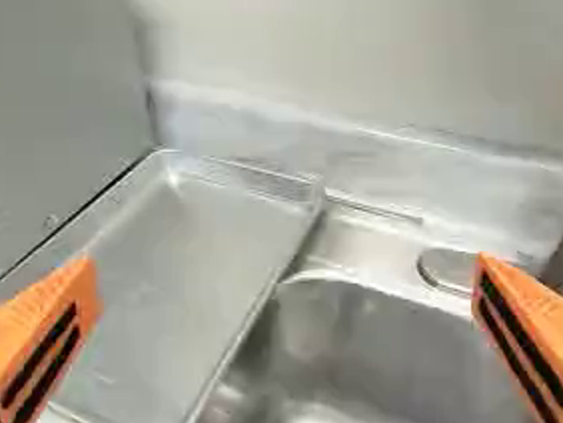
Question: The shallow metal tray at (186, 292) closer than the surface at (46, 336)? Write 1 for yes and 0 for no.
Answer: 0

Question: How much is the distance from the shallow metal tray at (186, 292) to the surface at (284, 166) (inches)? No need to be exact. Reply in plain English.
Answer: Looks like 8 inches.

Question: Report the depth value at the surface at (66, 178). Report lengths in inches. No need to be exact. Reply in plain English.
Answer: It's 19 inches away.

